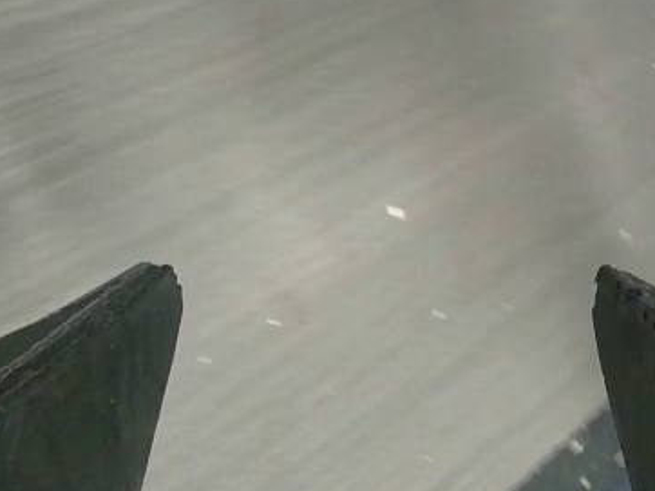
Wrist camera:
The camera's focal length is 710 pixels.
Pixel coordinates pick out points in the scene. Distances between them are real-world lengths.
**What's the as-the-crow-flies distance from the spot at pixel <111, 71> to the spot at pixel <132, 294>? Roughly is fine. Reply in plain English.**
17 cm or so.

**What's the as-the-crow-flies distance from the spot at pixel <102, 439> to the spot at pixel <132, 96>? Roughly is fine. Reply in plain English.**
19 cm or so.

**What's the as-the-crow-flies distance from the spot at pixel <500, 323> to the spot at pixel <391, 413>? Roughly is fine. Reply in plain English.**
8 cm or so.

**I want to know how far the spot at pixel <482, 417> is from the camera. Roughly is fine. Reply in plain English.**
The spot at pixel <482, 417> sits about 40 cm away.

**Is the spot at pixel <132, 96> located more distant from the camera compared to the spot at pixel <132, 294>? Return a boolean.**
true

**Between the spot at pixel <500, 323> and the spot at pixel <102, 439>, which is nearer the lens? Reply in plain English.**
The spot at pixel <102, 439>, I think.

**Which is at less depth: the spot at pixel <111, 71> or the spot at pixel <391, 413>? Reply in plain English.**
The nearer one is the spot at pixel <111, 71>.

